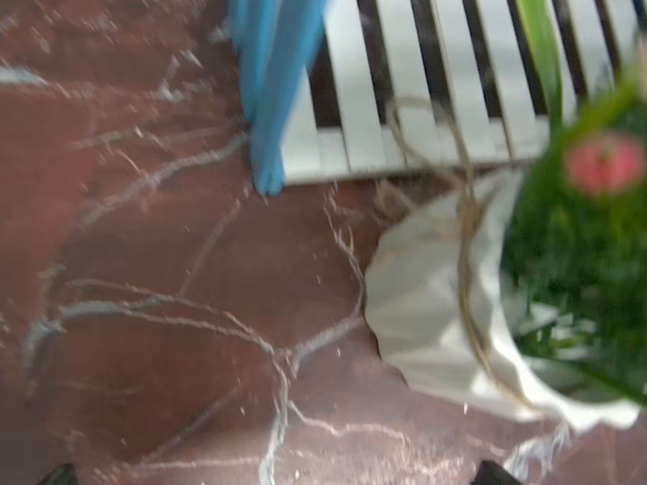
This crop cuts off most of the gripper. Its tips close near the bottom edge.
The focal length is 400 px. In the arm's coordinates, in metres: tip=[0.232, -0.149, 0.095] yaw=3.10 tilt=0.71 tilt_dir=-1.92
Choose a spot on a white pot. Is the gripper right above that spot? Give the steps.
White pot: at (412, 273)
Going straight down, the gripper lands at: (228, 414)
Error right in the image ≈ 0.064 m
Error up in the image ≈ 0.053 m
Image right, in the arm's axes = (cos(yaw), sin(yaw)) = (cos(3.10), sin(3.10)) = (-0.999, 0.042)
Image up, in the arm's axes = (-sin(yaw), cos(yaw)) = (-0.042, -0.999)
Move = error right × image right + error up × image up = 0.064 × (-0.999, 0.042) + 0.053 × (-0.042, -0.999) = (-0.066, -0.050) m
Goal = tip + move = (0.232, -0.149) + (-0.066, -0.050) = (0.166, -0.199) m
Length of the move = √((-0.066)² + (-0.050)²) = 0.083 m
Lined up (within 0.02 m)? 0.083 ≥ 0.02, so no
